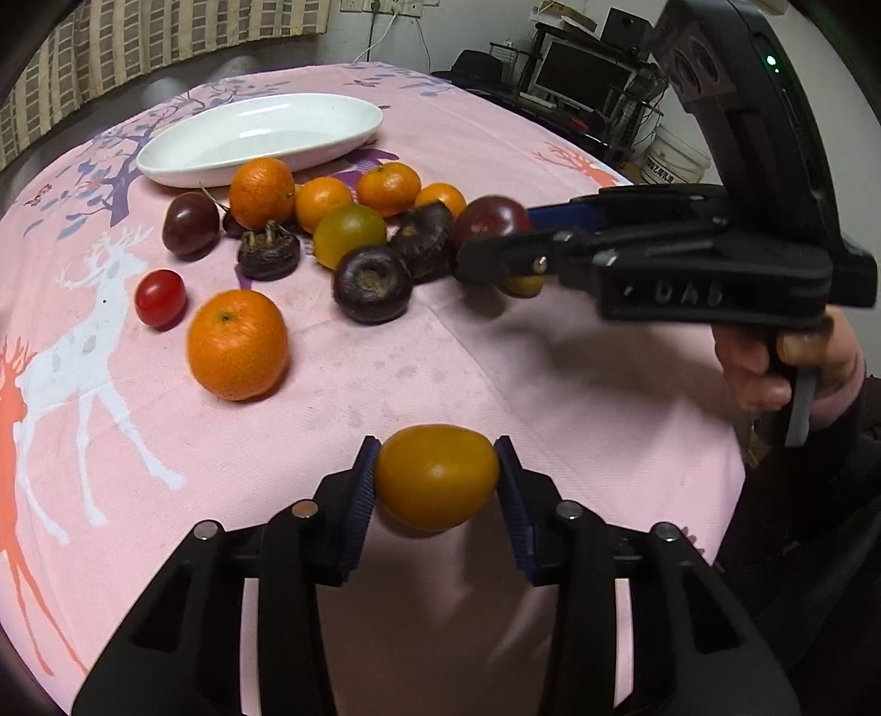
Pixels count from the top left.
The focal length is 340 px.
If the robot picked up the yellow-orange oval fruit at pixel column 436, row 476, which way would it have to carry it in the image to reach the lone tangerine, down or up?
Answer: Up.
hey, in this photo is the lone tangerine on the left or right side of the yellow-orange oval fruit at pixel column 436, row 476?
Answer: Left.
Is the yellow-orange oval fruit at pixel column 436, row 476 narrower than 20 mm or not? True or false?
Answer: False.
